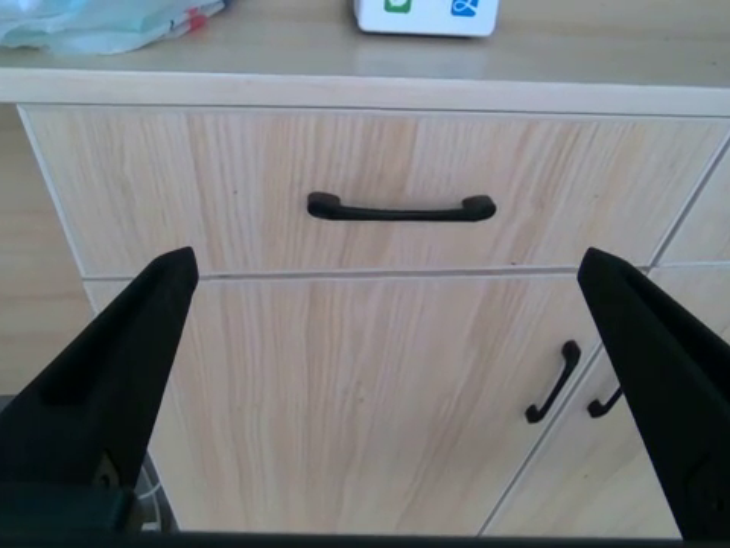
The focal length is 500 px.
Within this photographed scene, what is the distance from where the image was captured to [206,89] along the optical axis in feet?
0.959

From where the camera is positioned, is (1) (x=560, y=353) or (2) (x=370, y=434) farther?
(2) (x=370, y=434)

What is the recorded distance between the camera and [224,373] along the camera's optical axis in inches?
18.38

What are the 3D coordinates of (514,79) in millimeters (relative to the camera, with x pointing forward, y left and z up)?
(314, -93, 120)

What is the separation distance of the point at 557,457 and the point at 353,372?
33.7cm

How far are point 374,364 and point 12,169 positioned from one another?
753 mm

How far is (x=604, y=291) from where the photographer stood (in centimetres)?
11.9

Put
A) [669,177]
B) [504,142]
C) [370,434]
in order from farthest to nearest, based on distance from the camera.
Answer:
[370,434], [669,177], [504,142]

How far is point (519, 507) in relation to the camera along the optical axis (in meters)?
0.751

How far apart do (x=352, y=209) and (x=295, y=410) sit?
0.262 metres

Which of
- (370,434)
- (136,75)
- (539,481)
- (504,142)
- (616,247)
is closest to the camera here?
(136,75)

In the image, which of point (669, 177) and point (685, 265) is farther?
point (685, 265)

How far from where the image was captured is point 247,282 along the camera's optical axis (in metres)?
0.392

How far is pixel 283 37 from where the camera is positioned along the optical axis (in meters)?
0.336

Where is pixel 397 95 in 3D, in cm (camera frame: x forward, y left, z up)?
(30.6, -2.0, 10.8)

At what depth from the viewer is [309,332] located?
43.8cm

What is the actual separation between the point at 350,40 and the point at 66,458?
32.7 centimetres

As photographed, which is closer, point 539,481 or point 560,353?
point 560,353

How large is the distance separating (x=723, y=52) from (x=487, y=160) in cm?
21.1

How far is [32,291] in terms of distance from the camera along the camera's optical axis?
3.350 feet

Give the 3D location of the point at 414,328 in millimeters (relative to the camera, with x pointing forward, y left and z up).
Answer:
(449, -45, -48)

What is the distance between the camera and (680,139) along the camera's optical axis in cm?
35.2

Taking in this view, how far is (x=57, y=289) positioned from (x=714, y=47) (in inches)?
44.07
